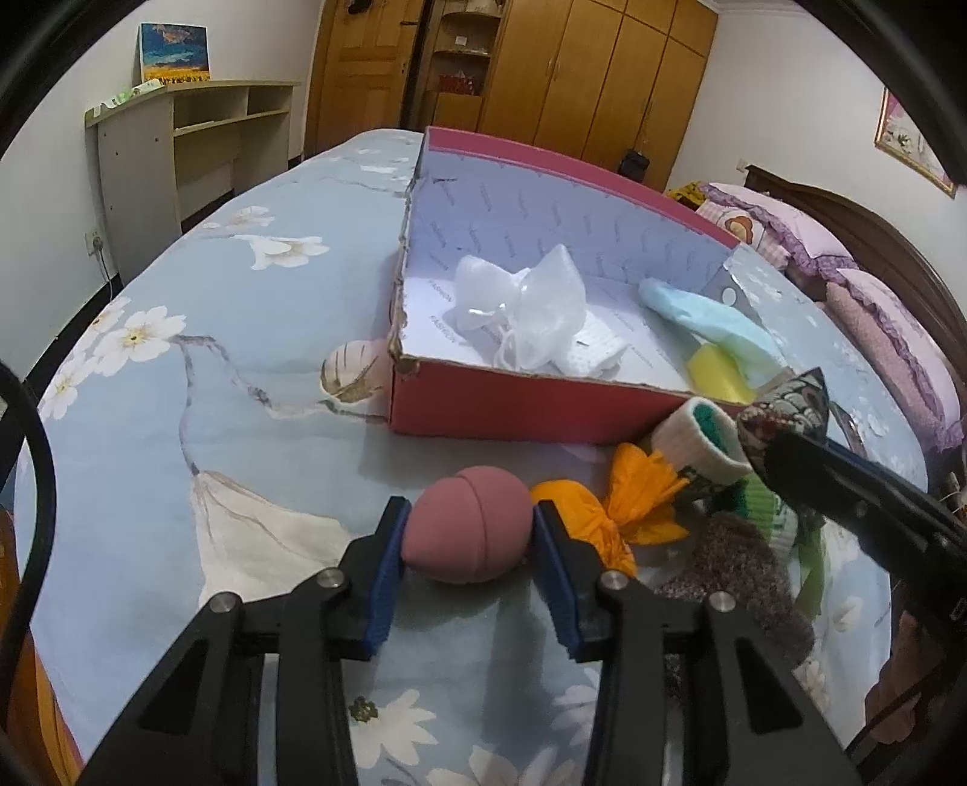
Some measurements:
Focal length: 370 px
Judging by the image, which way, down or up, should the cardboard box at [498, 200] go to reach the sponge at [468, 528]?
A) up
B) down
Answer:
B
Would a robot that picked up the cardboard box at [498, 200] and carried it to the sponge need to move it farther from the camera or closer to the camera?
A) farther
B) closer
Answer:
B
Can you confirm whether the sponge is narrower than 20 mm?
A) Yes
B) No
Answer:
B
